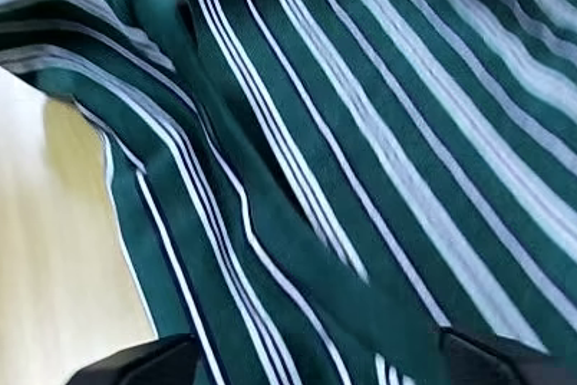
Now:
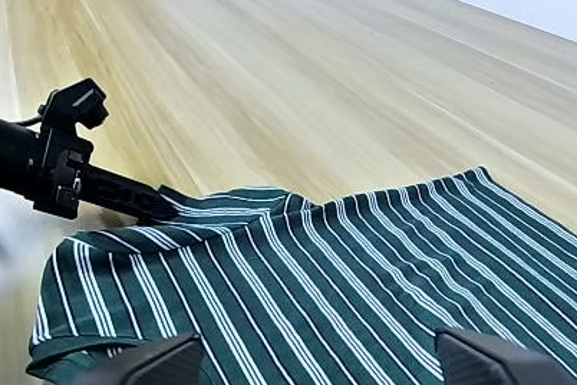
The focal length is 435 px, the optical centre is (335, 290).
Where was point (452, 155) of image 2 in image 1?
out of view
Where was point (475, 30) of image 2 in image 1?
out of view
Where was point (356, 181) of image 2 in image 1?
out of view
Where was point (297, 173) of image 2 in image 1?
out of view
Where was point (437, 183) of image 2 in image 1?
out of view
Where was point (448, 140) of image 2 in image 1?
out of view
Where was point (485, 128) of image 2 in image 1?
out of view
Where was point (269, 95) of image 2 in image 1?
out of view
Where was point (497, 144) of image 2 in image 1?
out of view
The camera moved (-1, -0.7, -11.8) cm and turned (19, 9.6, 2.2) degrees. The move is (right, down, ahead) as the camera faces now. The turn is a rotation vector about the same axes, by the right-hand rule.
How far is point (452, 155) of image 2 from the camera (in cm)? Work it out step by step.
Match in image 1: out of view, so can't triangulate
Depth by eye ≈ 42.6 cm
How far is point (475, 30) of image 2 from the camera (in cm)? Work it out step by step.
Match in image 1: out of view, so can't triangulate
Depth by eye ≈ 72.1 cm
